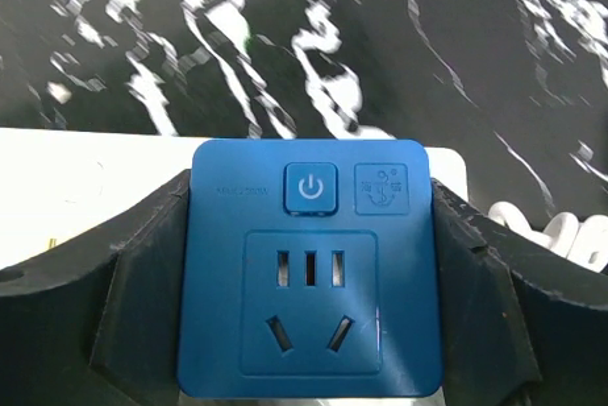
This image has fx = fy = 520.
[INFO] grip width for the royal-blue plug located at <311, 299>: 6 centimeters.
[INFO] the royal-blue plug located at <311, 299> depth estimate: 12 centimeters.
